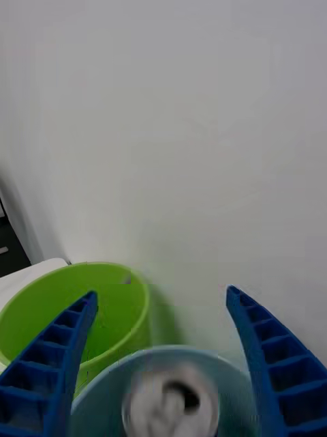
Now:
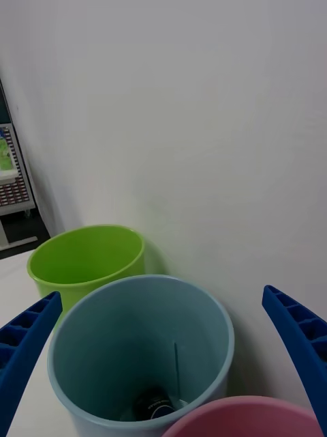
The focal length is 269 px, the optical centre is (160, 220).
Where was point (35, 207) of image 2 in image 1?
[4, 215]
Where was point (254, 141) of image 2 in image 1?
out of view
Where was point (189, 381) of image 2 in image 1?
out of view
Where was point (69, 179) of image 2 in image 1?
[42, 195]
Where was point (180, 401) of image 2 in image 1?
out of view
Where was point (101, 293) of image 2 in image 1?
[102, 385]
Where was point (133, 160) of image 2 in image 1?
[130, 189]
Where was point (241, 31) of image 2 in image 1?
out of view
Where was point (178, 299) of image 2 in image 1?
[205, 379]
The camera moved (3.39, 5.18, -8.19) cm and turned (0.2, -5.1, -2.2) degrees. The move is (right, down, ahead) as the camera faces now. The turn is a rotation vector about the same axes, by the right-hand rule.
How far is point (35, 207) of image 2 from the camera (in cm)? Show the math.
Same point in image 1: (4, 215)
Lens distortion: small
Corrected for the turn = (4, 215) rotated by (-0.2, 5.1, 2.2) degrees = (35, 211)
Disparity in y = 211 − 207 = 4 px, too small to triangulate
Estimated depth ≈ 330.5 cm
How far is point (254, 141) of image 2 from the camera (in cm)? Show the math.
Same point in image 1: out of view, so can't triangulate
Estimated depth ≈ 19.9 cm
